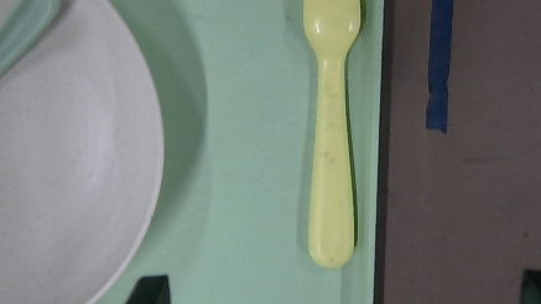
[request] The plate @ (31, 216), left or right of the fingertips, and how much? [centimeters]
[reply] left by 14.2 cm
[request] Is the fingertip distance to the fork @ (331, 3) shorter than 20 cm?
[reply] yes
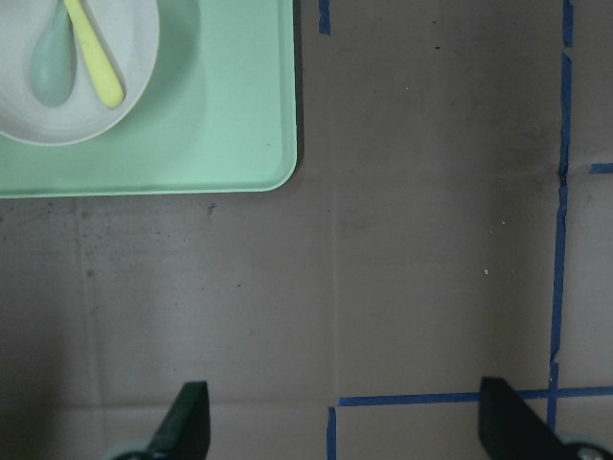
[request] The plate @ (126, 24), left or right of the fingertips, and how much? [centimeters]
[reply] left by 18.4 cm
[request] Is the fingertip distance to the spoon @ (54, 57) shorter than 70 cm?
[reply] yes
